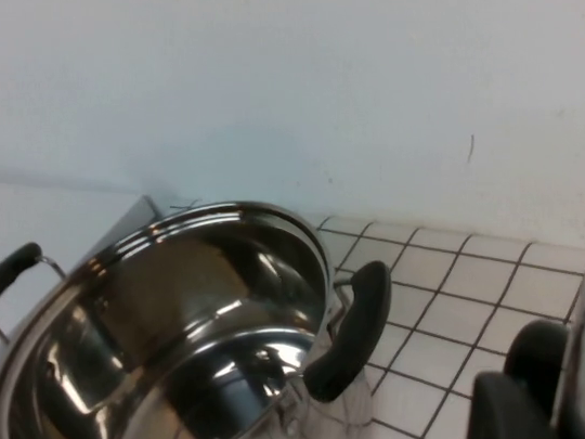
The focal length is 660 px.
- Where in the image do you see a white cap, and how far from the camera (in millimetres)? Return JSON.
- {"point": null, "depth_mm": null}
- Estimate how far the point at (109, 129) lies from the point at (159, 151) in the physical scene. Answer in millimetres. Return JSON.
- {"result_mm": 73}
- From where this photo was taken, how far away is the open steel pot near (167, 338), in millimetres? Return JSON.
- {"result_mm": 522}
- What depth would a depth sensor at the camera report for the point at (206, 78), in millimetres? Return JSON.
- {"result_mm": 609}
